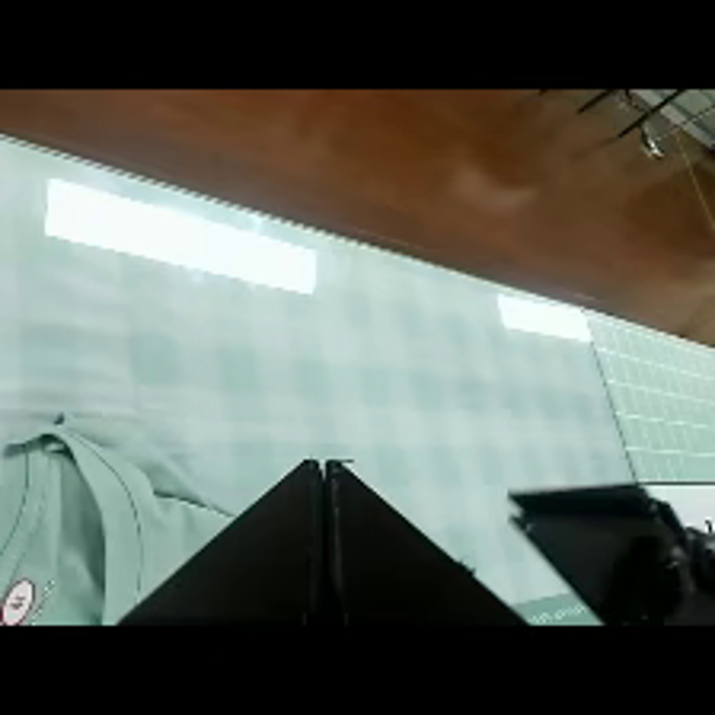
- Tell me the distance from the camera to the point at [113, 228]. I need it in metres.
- Estimated at 0.571 metres.
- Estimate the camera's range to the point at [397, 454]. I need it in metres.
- I'd say 0.702 metres.
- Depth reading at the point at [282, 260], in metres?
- It's about 0.686 metres away.
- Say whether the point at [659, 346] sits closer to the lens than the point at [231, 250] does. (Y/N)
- N
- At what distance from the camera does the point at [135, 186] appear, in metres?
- 0.601 metres, roughly.
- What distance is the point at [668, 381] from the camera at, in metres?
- It's 1.210 metres away.
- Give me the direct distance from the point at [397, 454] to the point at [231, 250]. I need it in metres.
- Roughly 0.236 metres in a straight line.
